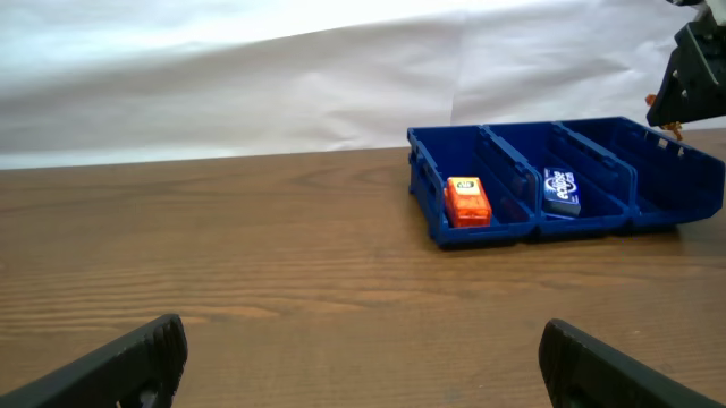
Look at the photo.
Is the orange candy @ (465, 196) leftward or rightward of the gripper? -> right
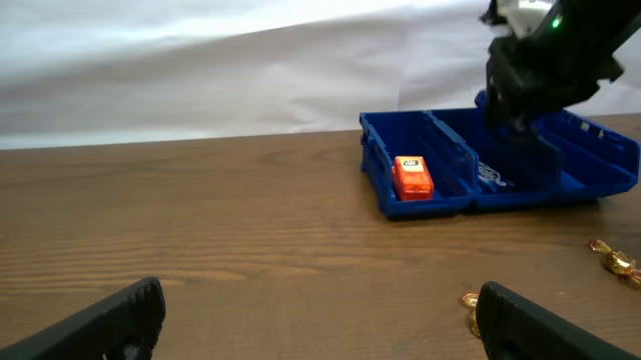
Is the orange candy @ (411, 173) leftward or rightward of the gripper? -> right
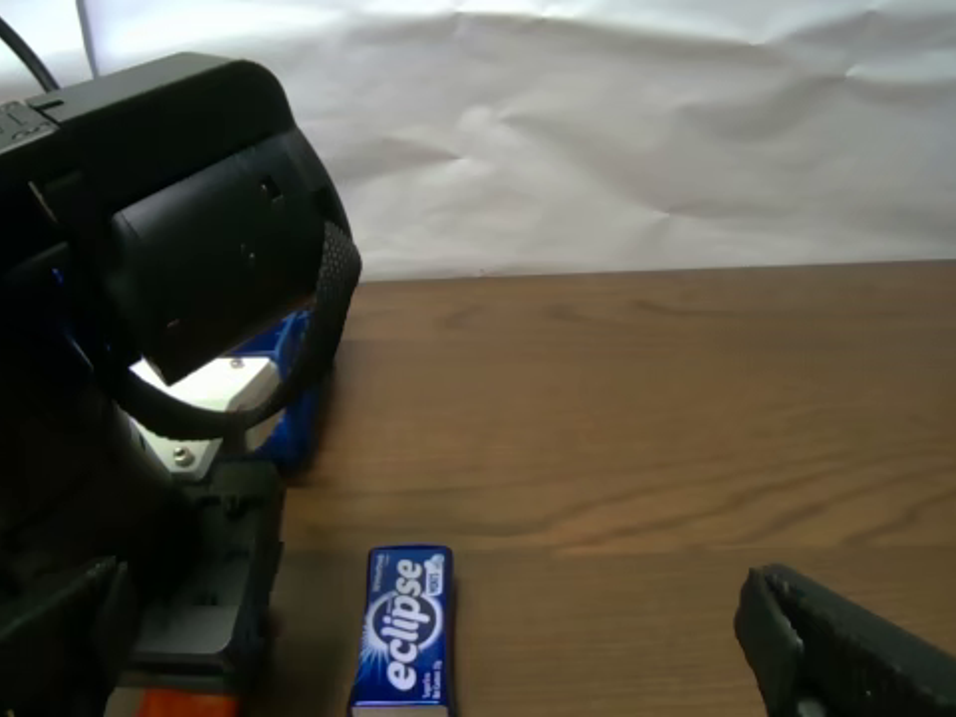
Is the dark blue mint box @ (403, 686) leftward or rightward of the gripper? -> left
